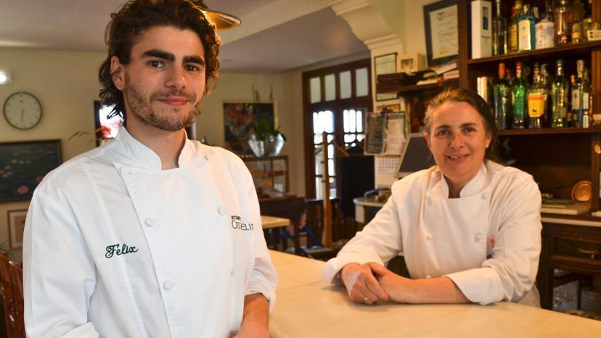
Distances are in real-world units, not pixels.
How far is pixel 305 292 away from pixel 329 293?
0.24ft

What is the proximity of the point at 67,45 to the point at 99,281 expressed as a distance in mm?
5934

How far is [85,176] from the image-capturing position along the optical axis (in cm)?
113

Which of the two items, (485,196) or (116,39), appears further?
(485,196)

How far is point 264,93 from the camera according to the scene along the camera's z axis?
8180 millimetres

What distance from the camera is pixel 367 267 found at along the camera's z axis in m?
1.55

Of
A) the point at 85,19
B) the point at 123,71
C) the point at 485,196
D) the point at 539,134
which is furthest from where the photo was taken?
the point at 85,19

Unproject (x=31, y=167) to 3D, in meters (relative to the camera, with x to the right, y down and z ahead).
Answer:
(-3.27, -0.01, 6.46)

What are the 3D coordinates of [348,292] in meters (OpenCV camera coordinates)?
(0.14, 0.35, 1.52)

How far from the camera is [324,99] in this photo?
24.7ft

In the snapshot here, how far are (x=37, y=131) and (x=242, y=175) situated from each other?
596 cm

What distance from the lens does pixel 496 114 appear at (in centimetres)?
308

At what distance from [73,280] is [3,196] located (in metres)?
6.12

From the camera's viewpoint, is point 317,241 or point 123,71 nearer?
point 123,71

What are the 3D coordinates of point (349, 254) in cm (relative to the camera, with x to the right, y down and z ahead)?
(16, 27, 171)

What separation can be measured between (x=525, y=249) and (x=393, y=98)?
2.59 metres

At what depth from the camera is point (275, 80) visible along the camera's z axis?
827 cm

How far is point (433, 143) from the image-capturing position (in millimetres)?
1800

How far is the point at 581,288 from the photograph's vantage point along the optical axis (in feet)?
9.39

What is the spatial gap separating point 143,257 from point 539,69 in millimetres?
2607

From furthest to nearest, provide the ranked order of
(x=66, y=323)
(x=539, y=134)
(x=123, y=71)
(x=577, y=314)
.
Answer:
(x=539, y=134) → (x=577, y=314) → (x=123, y=71) → (x=66, y=323)

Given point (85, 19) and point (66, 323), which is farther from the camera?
point (85, 19)

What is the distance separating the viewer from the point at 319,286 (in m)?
1.67
